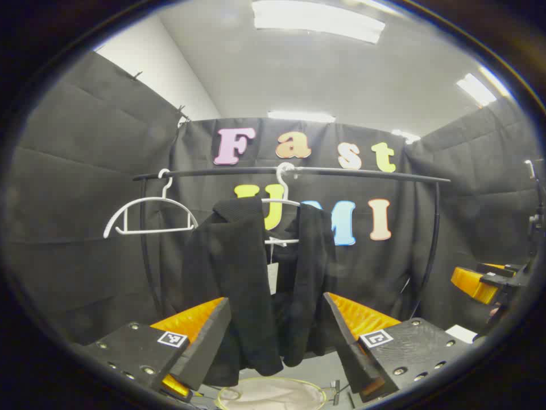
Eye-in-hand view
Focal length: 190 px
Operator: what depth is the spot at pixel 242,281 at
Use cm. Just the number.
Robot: 31.5
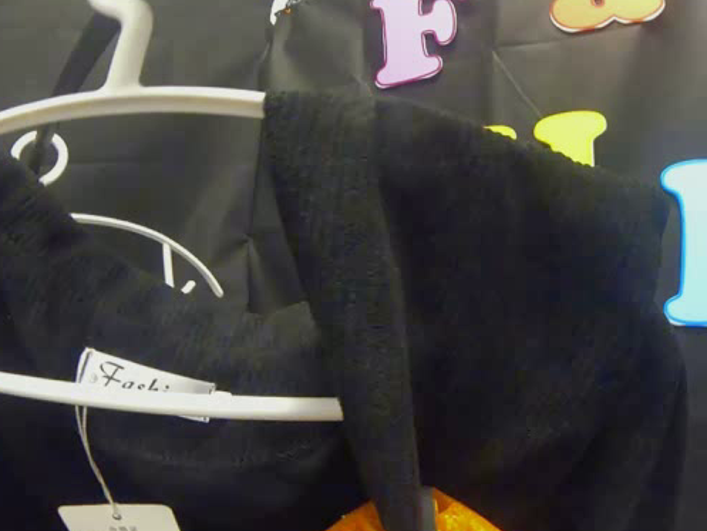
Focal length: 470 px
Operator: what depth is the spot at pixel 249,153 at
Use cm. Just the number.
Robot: 111.3
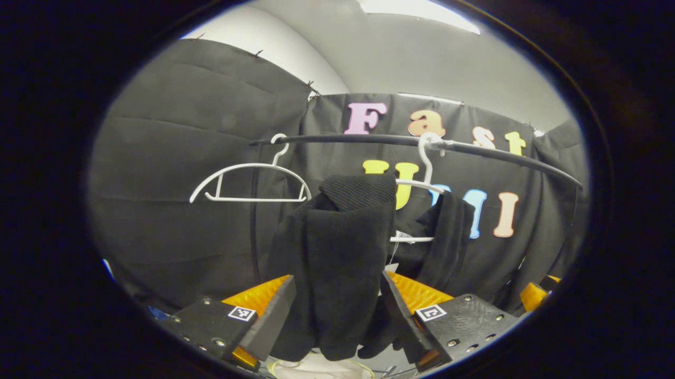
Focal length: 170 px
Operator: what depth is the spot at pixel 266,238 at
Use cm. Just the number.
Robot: 104.4
